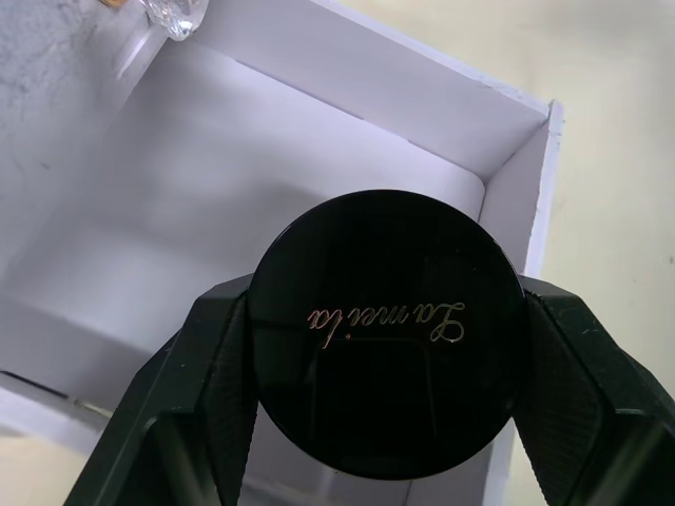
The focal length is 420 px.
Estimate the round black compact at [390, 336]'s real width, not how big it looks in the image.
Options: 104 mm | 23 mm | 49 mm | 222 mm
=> 49 mm
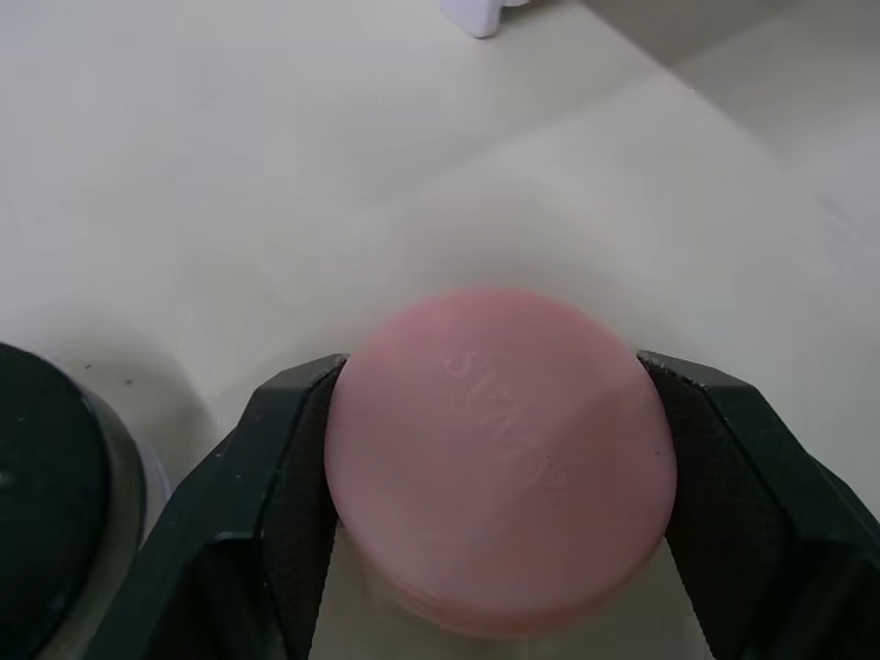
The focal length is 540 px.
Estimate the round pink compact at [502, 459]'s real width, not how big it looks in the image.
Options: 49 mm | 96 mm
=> 49 mm
